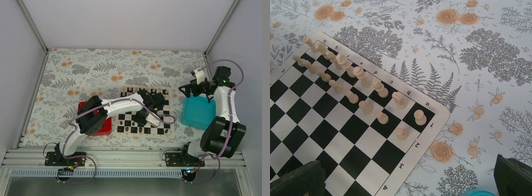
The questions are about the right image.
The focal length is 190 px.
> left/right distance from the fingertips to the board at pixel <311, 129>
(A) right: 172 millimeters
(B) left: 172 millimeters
B
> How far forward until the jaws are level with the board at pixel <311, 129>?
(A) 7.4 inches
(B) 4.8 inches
A
